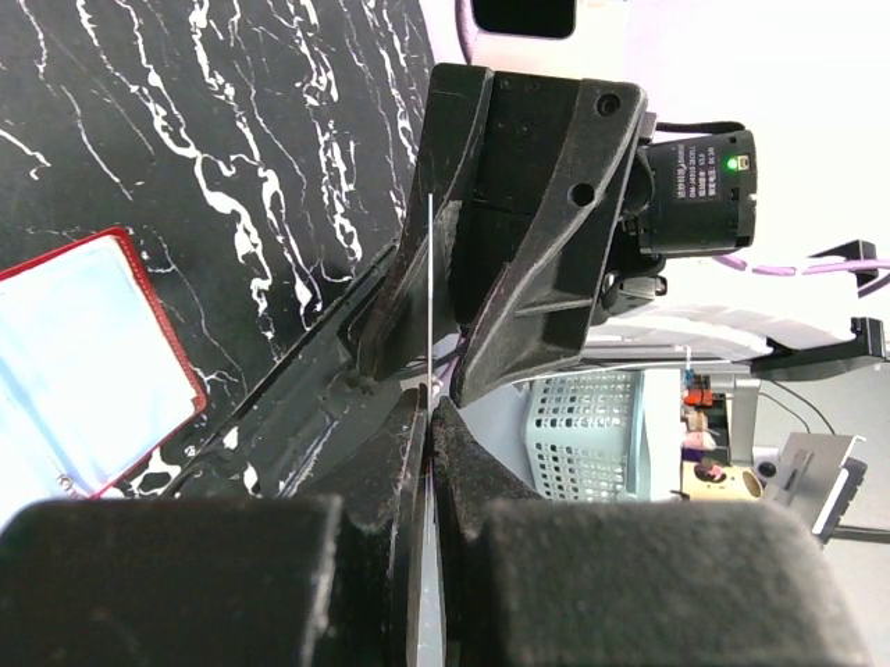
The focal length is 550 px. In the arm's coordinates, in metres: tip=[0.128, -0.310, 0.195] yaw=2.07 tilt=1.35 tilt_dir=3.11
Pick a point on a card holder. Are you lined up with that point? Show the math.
Card holder: at (100, 382)
Spot straight below the gripper: (39, 403)
Gap right in the image ≈ 0.025 m
Gap up in the image ≈ 0.009 m
Image right, in the arm's axes = (cos(yaw), sin(yaw)) = (cos(2.07), sin(2.07)) = (-0.479, 0.878)
Image up, in the arm's axes = (-sin(yaw), cos(yaw)) = (-0.878, -0.479)
Move = gap right * image right + gap up * image up = 0.025 * (-0.479, 0.878) + 0.009 * (-0.878, -0.479) = (-0.020, 0.018) m
New position = tip + move = (0.128, -0.310) + (-0.020, 0.018) = (0.108, -0.292) m
Length of the move = sqrt((-0.020)^2 + 0.018^2) = 0.027 m
Lined up (within 0.02 m)? 0.027 >= 0.02, so no
